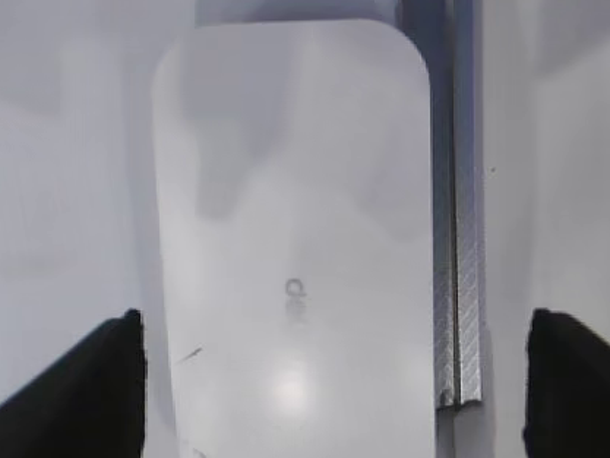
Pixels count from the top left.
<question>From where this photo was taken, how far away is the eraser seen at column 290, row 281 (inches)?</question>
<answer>6.2 inches</answer>
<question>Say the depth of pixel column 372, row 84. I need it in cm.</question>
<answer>15.2 centimetres</answer>
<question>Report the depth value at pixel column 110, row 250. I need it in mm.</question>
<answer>199 millimetres</answer>
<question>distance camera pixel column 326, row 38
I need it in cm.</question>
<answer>15.3 centimetres</answer>
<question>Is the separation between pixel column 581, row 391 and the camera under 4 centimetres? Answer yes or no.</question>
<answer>no</answer>
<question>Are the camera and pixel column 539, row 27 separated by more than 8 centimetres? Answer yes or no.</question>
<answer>yes</answer>
